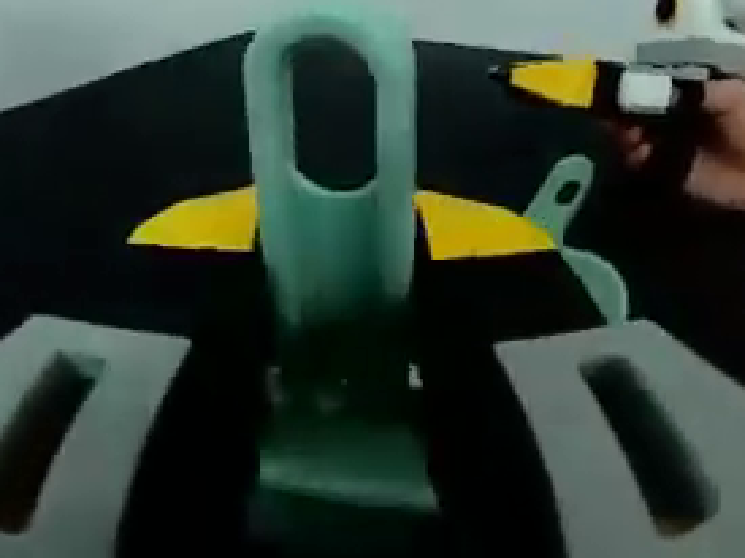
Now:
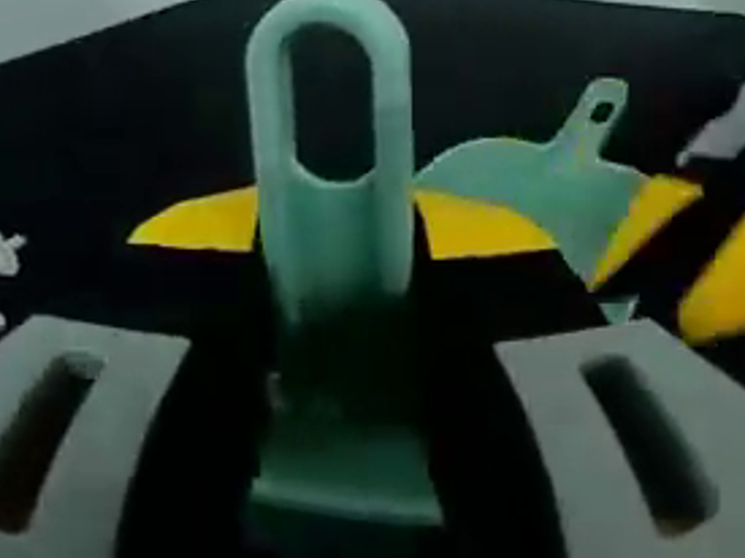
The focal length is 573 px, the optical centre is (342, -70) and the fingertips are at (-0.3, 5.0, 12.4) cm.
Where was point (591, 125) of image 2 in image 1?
[557, 207]
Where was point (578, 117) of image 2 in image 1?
[544, 197]
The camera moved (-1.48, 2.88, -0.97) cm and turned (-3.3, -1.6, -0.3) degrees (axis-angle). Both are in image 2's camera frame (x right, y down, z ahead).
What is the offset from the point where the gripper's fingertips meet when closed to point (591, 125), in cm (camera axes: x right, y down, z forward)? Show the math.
In image 1: (557, 207)
Lens distortion: too large to triangulate
Estimated depth ≈ 31.6 cm
Right of the camera ≈ 15.4 cm
Down from the camera ≈ 12.1 cm
Offset = (right, down, depth) - fingertips = (15.4, 12.1, 31.6) - (-0.3, 5.0, 12.4) = (15.7, 7.1, 19.2) cm
If I closed now, would that point be between the fingertips? no
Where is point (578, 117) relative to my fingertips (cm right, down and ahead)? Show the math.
In image 1: (544, 197)
Lens distortion: too large to triangulate
Estimated depth ≈ 33.0 cm
Right of the camera ≈ 15.0 cm
Down from the camera ≈ 12.0 cm
Offset = (right, down, depth) - fingertips = (15.0, 12.0, 33.0) - (-0.3, 5.0, 12.4) = (15.3, 7.0, 20.6) cm
If I closed now, would that point be between the fingertips? no
